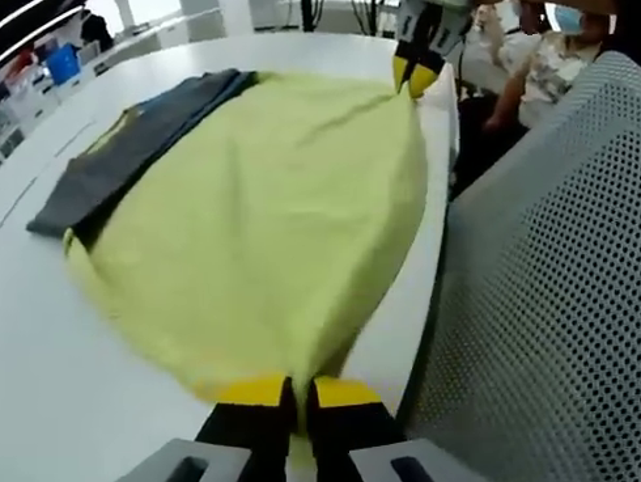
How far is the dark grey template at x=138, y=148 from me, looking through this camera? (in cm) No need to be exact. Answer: Roughly 24 cm from the viewpoint.
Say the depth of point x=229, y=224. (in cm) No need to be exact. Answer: It's about 17 cm away.
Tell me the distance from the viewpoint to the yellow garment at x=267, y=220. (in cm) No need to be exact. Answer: Maybe 17 cm.
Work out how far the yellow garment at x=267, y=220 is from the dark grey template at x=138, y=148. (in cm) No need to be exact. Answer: The distance is about 19 cm.
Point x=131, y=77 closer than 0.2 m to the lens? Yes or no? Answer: No
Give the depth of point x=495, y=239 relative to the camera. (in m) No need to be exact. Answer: Approximately 0.13 m.
